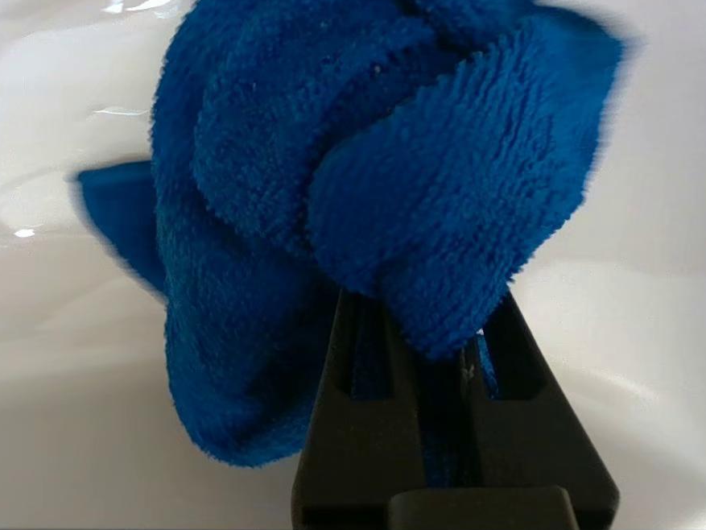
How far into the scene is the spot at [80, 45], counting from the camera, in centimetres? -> 17.6 cm
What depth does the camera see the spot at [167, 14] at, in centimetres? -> 17.9 cm
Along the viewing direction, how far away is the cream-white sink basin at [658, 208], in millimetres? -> 219 mm
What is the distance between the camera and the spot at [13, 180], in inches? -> 7.1 in
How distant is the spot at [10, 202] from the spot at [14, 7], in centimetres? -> 6.3 cm
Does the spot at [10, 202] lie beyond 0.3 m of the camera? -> no
